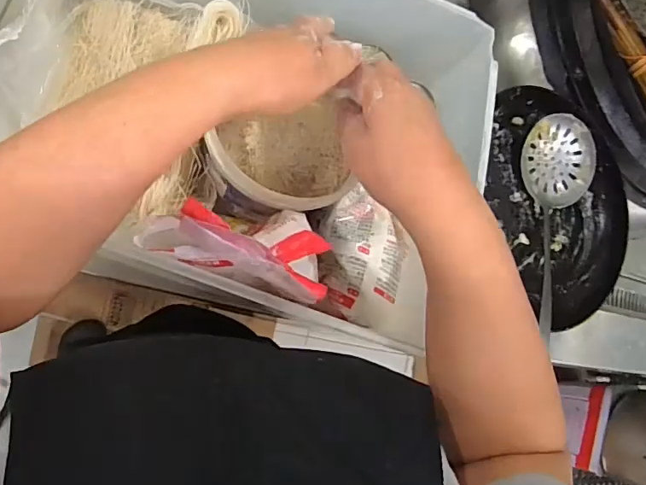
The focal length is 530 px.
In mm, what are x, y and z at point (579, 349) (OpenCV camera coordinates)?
(364, 145, 654)

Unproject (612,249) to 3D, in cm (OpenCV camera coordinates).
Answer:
(37.6, 1.5, 59.8)

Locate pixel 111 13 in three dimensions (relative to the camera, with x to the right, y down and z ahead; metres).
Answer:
(-0.205, -0.235, 0.467)

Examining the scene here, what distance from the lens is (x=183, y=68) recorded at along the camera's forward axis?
0.829ft

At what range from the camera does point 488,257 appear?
0.309 m

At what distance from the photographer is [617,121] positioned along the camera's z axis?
63.2 centimetres

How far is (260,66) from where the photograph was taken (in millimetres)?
274

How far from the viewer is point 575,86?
0.632 meters

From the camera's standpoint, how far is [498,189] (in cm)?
63.1

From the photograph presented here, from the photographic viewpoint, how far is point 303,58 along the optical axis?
29.0cm

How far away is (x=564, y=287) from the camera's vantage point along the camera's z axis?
638 mm

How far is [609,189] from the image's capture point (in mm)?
639
